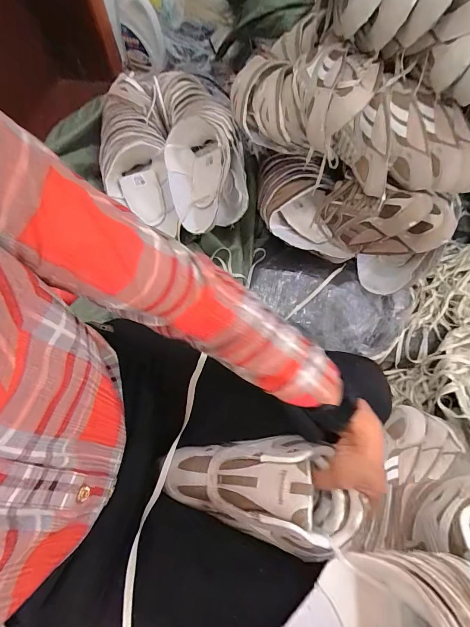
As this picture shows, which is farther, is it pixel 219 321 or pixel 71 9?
pixel 71 9

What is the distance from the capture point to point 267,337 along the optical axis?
313mm

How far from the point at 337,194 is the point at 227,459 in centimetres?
58.1

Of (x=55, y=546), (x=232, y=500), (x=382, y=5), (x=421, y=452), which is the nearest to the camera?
(x=55, y=546)

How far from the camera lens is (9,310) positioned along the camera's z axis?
0.179 m

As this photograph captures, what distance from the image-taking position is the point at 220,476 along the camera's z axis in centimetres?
40.0

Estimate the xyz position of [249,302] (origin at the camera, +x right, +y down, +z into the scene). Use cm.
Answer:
(1.4, -1.0, 31.0)

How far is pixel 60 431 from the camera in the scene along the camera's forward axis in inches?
8.69

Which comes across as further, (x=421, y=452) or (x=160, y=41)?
(x=160, y=41)

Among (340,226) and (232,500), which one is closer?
(232,500)

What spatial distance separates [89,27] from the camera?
3.812 ft

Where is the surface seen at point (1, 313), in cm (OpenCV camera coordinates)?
(-12.4, 0.0, 17.6)

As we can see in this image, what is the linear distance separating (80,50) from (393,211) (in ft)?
4.265

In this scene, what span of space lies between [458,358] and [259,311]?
59.2cm

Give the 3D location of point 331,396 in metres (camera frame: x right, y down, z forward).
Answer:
(0.096, 0.082, 0.329)

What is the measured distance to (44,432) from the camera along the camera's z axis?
8.14 inches

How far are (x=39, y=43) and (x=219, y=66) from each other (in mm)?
661

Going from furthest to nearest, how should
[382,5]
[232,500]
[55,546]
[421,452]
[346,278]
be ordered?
[346,278], [421,452], [382,5], [232,500], [55,546]

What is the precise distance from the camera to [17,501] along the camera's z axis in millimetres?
203

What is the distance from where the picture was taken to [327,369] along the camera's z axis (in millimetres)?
337

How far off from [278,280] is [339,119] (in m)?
0.318

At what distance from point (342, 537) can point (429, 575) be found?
8.3 cm

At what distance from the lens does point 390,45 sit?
53.7 cm
